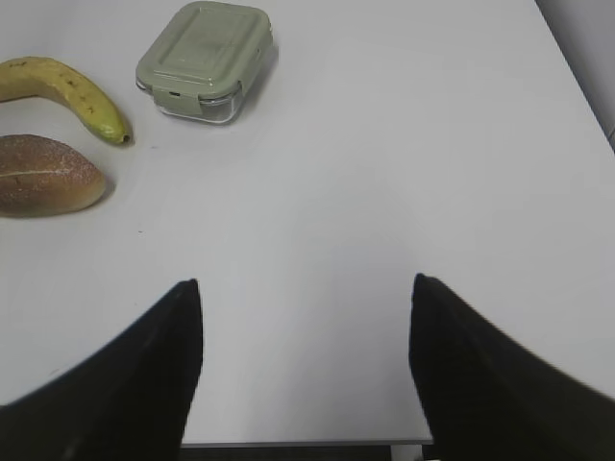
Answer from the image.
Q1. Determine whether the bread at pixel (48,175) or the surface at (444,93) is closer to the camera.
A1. The closer one is the bread at pixel (48,175).

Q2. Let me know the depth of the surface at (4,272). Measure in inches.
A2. That's 15.1 in.

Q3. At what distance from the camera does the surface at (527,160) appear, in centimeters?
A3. Looks like 44.7 cm.

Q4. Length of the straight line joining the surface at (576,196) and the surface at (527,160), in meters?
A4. Looks like 0.053 m.

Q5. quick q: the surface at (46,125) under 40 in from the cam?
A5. Yes.

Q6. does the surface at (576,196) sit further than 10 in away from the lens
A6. Yes.

